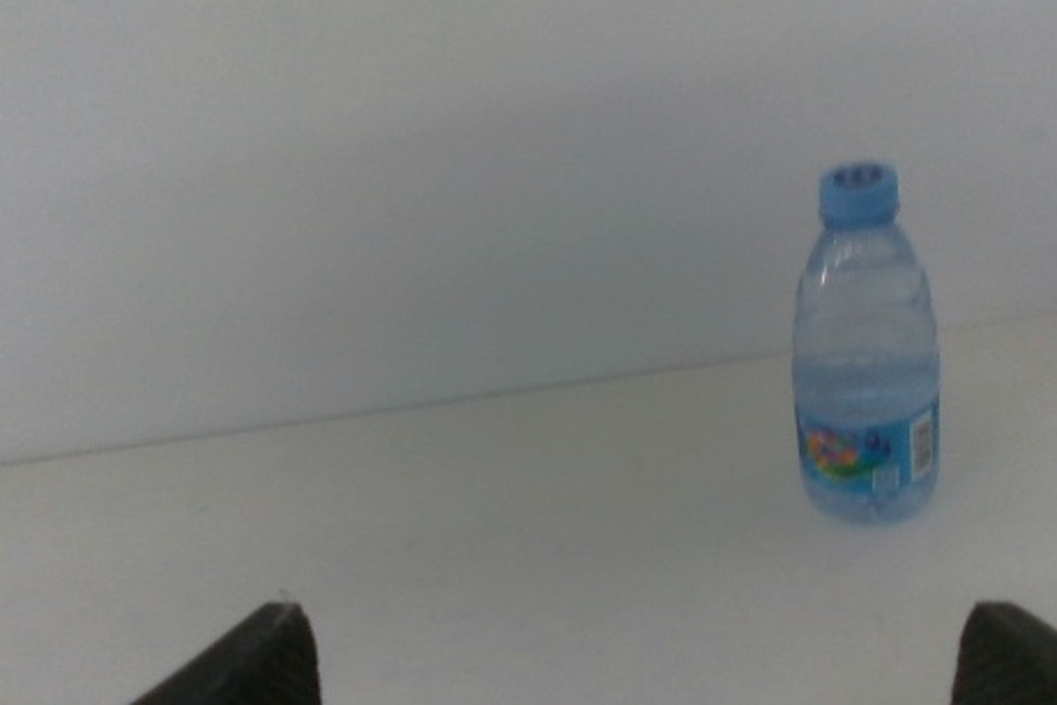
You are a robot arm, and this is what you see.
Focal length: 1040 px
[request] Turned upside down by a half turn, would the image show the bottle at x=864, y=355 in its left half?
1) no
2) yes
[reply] 2
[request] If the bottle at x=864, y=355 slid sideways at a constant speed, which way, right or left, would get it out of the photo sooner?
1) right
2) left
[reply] 1
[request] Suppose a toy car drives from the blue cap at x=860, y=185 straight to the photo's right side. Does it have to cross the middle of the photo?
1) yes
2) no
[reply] 2
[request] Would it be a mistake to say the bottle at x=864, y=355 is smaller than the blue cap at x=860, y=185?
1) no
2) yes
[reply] 2
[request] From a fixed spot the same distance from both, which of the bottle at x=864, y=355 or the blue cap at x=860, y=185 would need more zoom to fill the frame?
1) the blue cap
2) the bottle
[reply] 1
